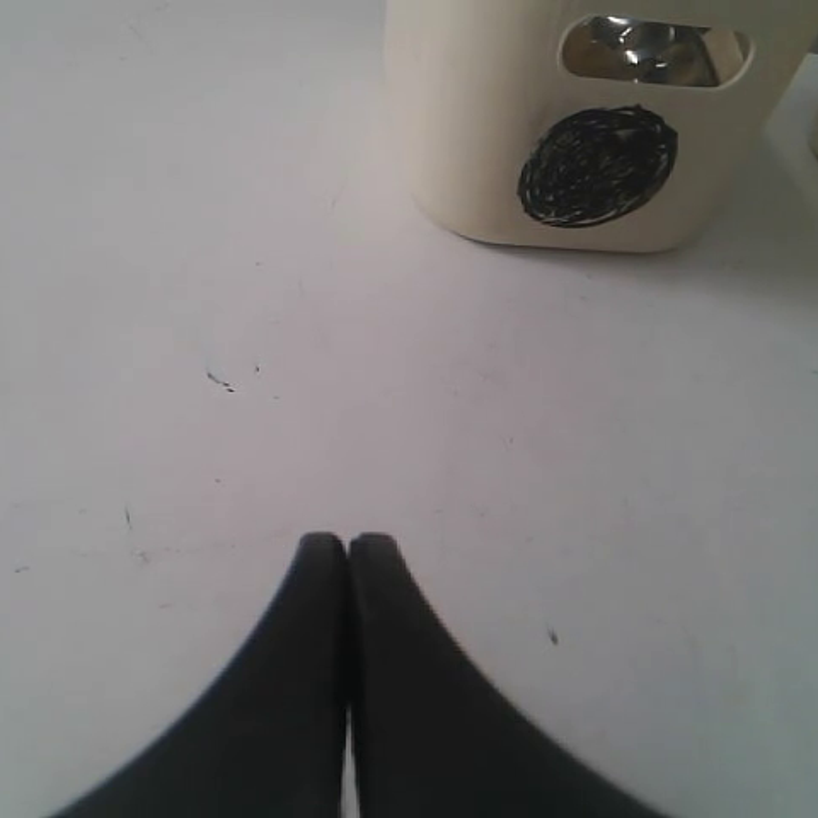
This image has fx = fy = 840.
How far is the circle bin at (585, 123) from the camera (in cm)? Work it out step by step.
True span: about 16.7 cm
Edge pixels: (396, 126), (762, 126)
Apparent span = 762 - 396 = 366 px
Distance = focal length * true span / apparent span = 840 * 16.7 / 366 = 38.3 cm
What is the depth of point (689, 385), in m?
0.355
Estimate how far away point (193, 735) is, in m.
0.070
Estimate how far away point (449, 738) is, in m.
0.069
